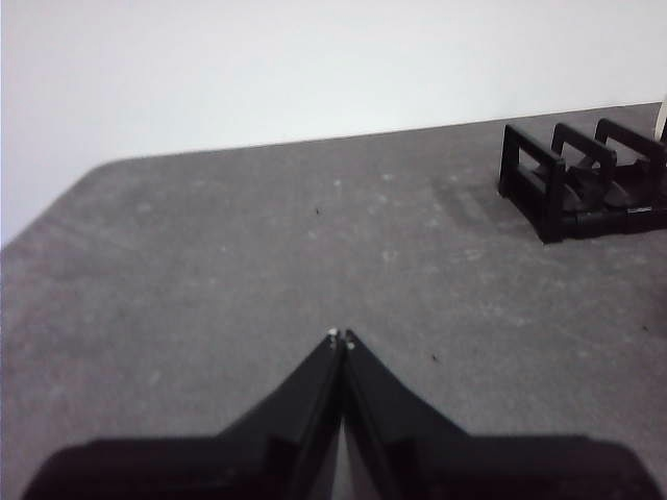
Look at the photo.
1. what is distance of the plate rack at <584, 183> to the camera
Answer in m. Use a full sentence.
The camera is separated from the plate rack at <584, 183> by 0.474m.
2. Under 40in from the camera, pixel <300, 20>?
Yes
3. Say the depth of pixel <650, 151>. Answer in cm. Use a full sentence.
In camera coordinates, pixel <650, 151> has a depth of 42.4cm.
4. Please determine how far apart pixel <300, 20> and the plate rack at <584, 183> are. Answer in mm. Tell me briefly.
Straight-line distance, pixel <300, 20> to the plate rack at <584, 183>: 458mm.
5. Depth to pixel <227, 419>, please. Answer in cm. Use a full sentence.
From the lens, pixel <227, 419> is about 28.8cm away.
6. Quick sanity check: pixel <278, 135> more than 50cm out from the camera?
Yes
